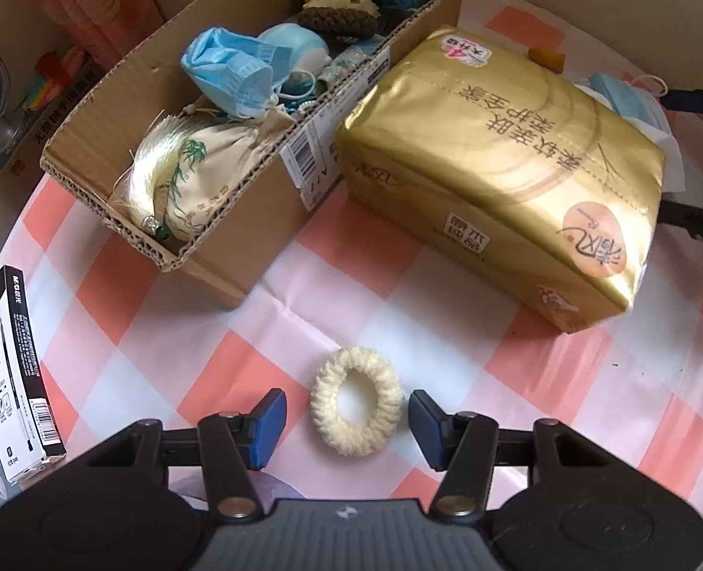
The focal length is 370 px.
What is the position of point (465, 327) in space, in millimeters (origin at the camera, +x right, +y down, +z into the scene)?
(54, 20, 171)

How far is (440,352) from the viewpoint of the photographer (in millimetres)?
169

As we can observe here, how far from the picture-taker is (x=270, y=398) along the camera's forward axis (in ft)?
0.458

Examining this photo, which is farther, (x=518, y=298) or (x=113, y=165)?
(x=113, y=165)

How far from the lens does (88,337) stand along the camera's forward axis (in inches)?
7.54

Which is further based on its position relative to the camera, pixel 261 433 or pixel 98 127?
pixel 98 127

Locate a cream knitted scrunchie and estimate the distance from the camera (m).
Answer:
(351, 438), 0.151 m

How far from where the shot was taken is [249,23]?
209 millimetres

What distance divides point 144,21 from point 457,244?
2.508 feet

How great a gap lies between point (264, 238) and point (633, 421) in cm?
21.2

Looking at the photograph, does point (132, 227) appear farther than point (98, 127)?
No

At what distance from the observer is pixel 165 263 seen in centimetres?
11.4

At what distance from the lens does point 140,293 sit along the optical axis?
0.193 metres

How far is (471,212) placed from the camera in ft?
0.426

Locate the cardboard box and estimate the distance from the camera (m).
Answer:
(231, 254), 0.142 m

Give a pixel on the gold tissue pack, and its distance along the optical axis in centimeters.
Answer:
(501, 164), 12.5 centimeters

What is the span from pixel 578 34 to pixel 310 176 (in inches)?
11.18

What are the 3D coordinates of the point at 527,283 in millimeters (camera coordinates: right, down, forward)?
(75, -2, 147)

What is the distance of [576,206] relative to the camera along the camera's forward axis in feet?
0.388

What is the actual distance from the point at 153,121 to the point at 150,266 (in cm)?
9.6
